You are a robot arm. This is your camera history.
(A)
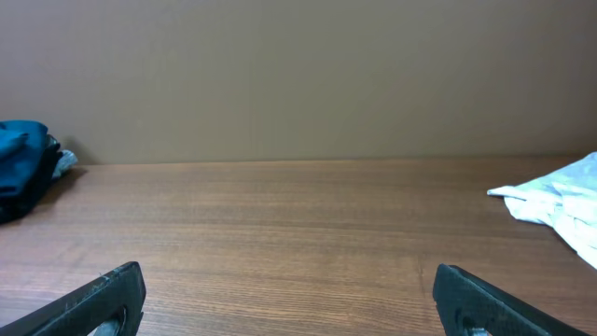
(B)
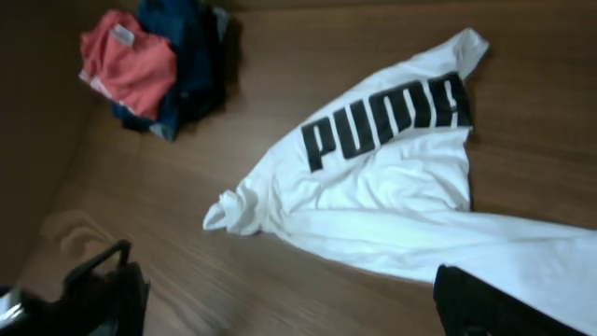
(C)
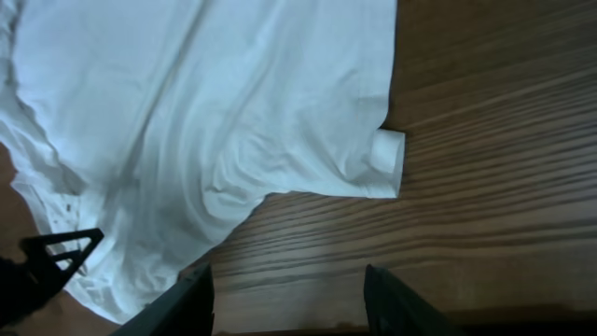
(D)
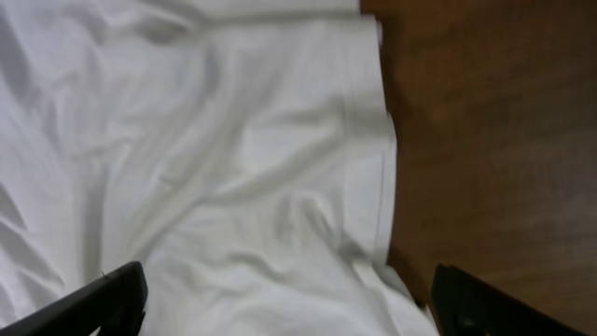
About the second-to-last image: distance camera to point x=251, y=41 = 28.9 cm
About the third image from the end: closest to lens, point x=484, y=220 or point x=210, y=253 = Point x=484, y=220
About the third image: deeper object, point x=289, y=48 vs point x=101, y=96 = Point x=101, y=96
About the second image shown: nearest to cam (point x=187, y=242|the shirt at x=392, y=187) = The shirt at x=392, y=187
